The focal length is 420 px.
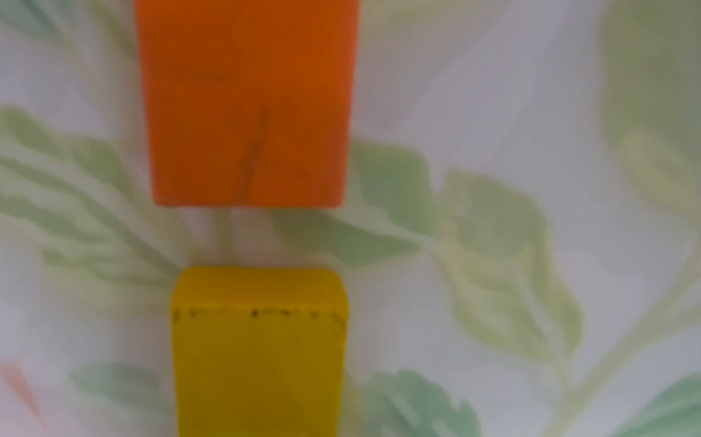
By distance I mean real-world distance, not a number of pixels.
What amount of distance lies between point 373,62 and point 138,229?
49 millimetres

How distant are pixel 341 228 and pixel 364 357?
2.8cm

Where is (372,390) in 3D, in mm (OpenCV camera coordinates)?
(4, 36, 93)

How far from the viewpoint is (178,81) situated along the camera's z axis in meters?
0.054

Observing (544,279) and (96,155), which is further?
(544,279)

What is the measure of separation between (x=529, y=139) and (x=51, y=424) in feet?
0.369

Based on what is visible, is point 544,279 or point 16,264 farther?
point 544,279

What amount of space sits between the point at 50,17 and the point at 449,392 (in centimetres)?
10.1

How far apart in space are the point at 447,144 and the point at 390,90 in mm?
14

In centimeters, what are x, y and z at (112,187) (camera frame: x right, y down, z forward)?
(-4.2, -0.5, 6.8)

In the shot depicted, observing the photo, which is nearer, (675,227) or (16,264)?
(16,264)

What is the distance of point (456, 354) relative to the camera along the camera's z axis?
94mm

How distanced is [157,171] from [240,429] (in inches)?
1.75

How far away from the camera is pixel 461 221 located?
84 millimetres

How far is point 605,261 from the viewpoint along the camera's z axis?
0.092 metres

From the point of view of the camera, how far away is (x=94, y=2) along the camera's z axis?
59mm

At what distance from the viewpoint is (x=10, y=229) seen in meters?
0.066

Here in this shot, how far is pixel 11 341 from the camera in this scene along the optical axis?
73mm

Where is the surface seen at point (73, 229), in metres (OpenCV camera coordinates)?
(-0.051, 0.002, 0.069)

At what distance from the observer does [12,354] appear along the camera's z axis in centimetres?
7.4

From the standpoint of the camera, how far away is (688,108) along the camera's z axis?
84mm
